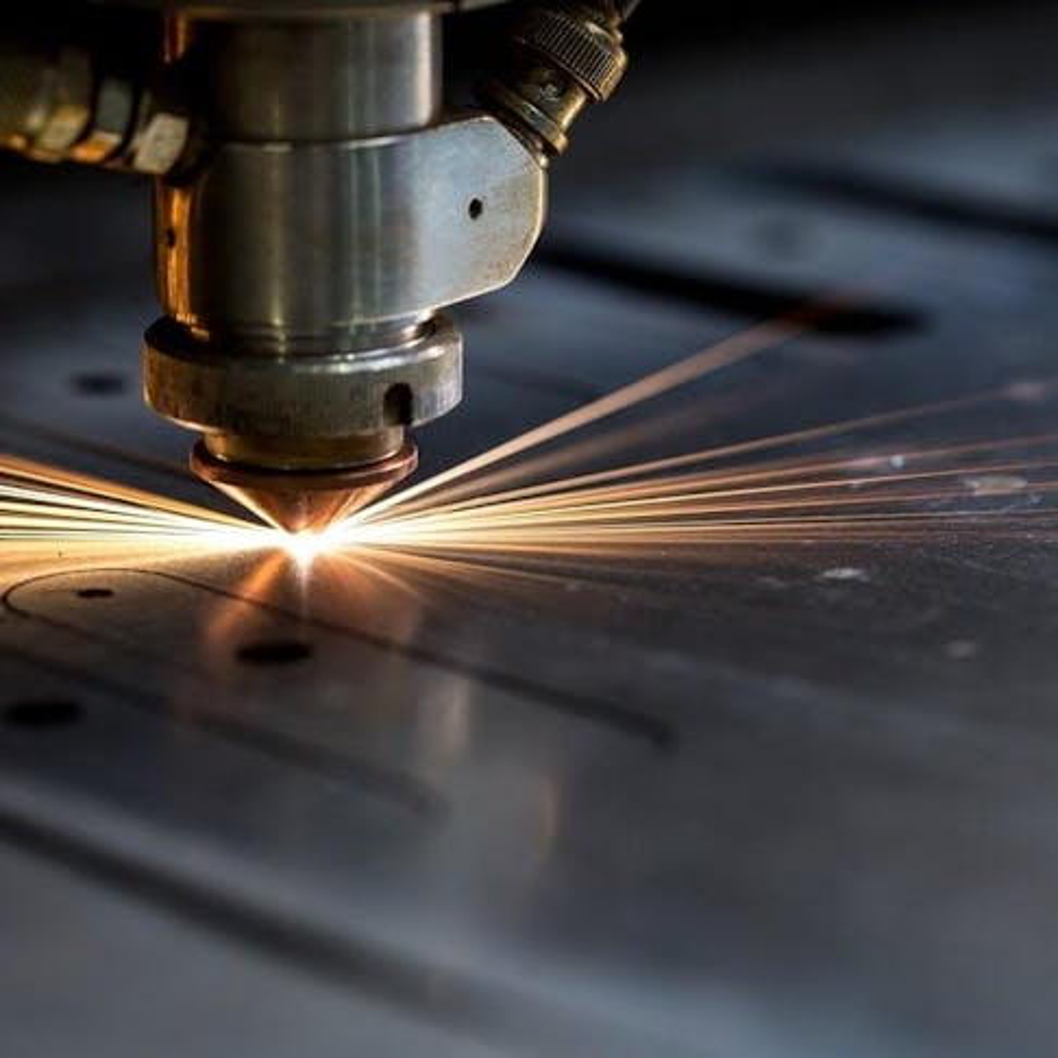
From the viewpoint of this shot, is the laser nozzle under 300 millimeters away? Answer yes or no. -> no
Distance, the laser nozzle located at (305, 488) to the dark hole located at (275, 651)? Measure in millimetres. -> 21 millimeters
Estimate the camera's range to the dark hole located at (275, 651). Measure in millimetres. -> 445 millimeters
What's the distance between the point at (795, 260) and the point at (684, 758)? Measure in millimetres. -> 225 millimeters
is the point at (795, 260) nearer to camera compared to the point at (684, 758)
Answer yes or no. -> no
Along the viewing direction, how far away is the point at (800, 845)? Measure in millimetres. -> 403 millimeters
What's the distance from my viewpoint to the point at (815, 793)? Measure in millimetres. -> 414 millimeters
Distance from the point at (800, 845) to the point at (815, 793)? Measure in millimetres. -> 12 millimeters
